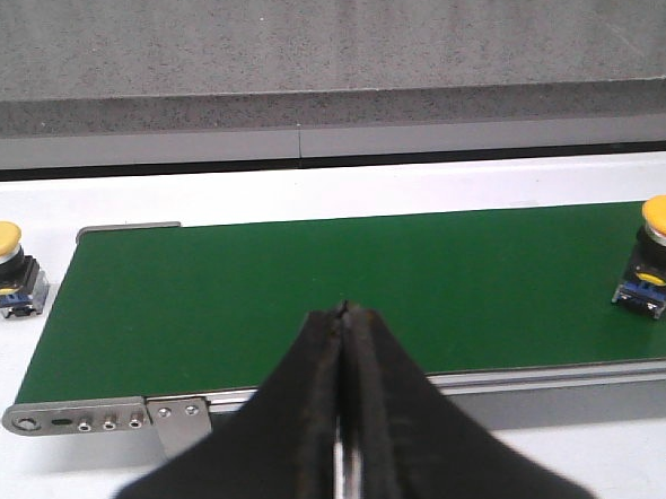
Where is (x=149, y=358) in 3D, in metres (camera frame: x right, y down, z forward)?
(-0.112, 0.066, 0.346)

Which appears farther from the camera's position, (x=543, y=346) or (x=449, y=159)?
(x=449, y=159)

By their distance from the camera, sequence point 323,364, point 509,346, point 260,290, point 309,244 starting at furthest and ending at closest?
point 309,244 > point 260,290 > point 509,346 > point 323,364

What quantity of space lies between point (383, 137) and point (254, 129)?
137 mm

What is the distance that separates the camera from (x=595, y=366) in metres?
0.340

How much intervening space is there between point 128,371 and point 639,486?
1.061 ft

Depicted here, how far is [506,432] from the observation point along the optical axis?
1.259 ft

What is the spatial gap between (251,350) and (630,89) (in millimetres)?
468

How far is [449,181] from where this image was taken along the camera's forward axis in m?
0.589

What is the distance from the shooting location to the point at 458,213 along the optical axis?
0.443 m

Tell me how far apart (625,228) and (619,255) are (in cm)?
3.4

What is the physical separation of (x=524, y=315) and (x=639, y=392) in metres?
0.115

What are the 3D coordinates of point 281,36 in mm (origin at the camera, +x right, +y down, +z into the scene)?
(-60, -246, 632)

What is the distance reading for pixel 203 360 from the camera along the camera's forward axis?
34.4 centimetres

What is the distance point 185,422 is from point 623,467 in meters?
0.278

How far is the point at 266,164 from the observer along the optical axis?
0.608 metres

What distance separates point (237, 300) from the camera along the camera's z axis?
0.379 m

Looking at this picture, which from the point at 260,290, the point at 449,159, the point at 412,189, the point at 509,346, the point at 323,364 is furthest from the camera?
the point at 449,159

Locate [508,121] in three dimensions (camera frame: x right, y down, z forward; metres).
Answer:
(0.188, -0.137, 0.585)

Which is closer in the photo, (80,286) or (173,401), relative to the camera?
(173,401)

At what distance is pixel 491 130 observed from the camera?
0.593m

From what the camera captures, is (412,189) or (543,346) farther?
(412,189)

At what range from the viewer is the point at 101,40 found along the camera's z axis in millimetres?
624
